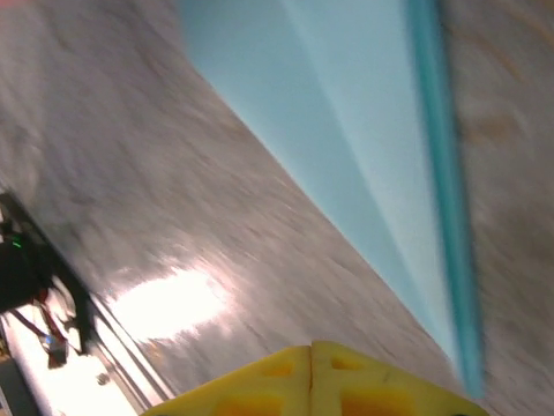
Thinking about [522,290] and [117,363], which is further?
[117,363]

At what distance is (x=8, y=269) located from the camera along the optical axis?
39.1cm

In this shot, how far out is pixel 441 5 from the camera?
0.087 m

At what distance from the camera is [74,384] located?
0.469m

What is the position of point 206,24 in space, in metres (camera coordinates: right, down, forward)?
(-0.023, -0.060, 0.147)

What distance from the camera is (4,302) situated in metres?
0.392

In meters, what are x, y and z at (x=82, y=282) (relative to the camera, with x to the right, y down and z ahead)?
(-0.147, 0.056, 0.351)

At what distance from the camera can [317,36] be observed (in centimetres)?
11.3

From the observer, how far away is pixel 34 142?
0.348m

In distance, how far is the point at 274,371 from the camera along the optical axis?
0.265ft

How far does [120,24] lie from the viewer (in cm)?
19.2

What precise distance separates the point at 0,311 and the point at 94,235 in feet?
0.554

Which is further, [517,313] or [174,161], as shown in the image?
[174,161]

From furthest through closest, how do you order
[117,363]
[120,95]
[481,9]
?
[117,363] > [120,95] > [481,9]

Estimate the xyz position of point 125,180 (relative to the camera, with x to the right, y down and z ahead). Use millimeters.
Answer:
(-76, -14, 233)

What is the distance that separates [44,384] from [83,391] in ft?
0.675

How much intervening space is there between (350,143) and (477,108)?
0.035 meters

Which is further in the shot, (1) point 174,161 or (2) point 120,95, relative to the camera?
(2) point 120,95

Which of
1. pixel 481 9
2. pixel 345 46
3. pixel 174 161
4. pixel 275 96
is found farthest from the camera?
pixel 174 161

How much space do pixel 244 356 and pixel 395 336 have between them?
85mm

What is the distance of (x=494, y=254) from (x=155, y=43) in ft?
0.472

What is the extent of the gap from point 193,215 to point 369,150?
0.098 meters

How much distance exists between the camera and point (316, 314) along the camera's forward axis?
0.473ft
